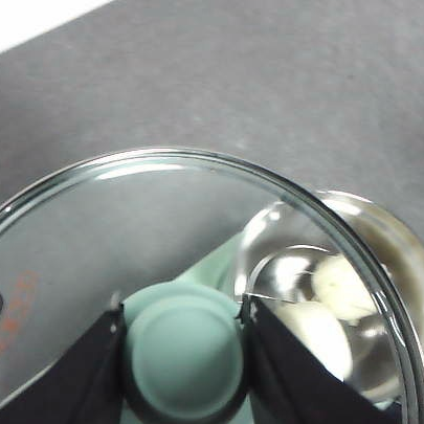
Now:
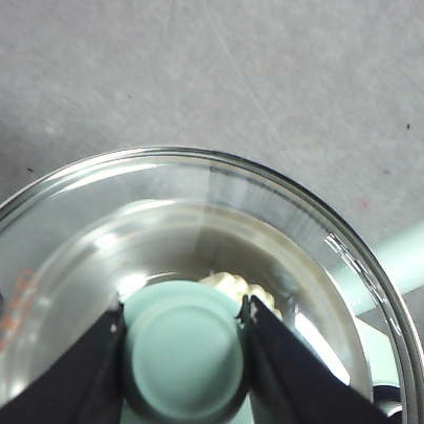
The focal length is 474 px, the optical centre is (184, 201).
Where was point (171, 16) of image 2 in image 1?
[339, 91]
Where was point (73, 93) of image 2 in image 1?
[260, 125]
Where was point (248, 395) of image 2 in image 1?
moved
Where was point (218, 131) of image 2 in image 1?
[356, 177]
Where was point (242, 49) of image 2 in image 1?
[387, 127]
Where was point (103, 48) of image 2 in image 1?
[287, 101]
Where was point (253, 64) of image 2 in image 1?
[393, 139]
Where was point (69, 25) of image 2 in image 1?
[267, 81]
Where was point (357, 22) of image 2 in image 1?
out of view
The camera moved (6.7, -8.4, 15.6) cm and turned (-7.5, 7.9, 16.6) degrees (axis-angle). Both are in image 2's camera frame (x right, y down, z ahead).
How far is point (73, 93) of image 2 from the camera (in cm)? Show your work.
In image 1: (260, 125)
Lens distortion: small
Corrected for the turn = (260, 125) rotated by (7.5, -7.9, -16.6) degrees = (162, 52)
Disparity in x = 162 - 73 = 89 px
Pixels from centre = 162 - 184 = -22 px
Depth = (focal length * move right - pixels from centre * move ahead) / disparity = (474 * 6.7 - (-22) * 15.6) / 89 = (3175.8 - (-343.2)) / 89 = 3519 / 89 = 39.5 cm
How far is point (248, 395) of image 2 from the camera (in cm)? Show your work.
In image 1: it moved, so can't triangulate
Depth by eye ≈ 10.8 cm
